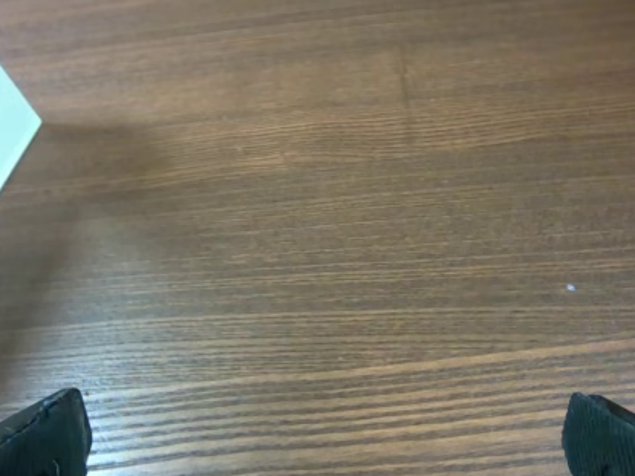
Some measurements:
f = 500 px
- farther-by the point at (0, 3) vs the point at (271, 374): 9.0 inches
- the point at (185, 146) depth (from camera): 12.0 inches
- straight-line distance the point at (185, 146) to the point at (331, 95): 3.8 inches
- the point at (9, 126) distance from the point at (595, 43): 14.7 inches
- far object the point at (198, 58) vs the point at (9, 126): the point at (198, 58)
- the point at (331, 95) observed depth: 12.4 inches
